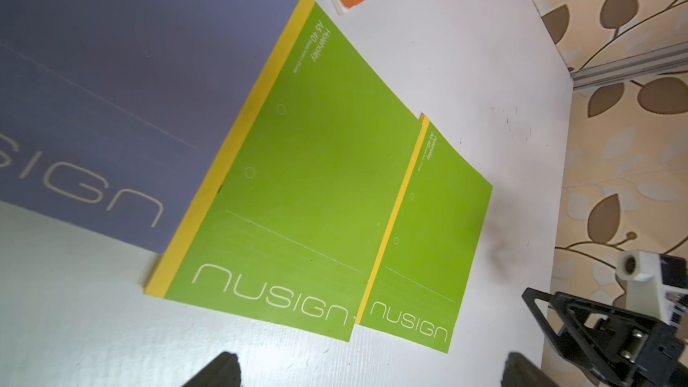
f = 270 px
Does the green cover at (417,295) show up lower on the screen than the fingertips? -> no
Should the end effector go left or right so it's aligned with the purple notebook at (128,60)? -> left
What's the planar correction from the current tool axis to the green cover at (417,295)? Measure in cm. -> right by 5.0 cm, down by 12.5 cm
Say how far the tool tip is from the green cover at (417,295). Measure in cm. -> 21.5 cm
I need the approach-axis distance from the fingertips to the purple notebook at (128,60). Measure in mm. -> 93 mm
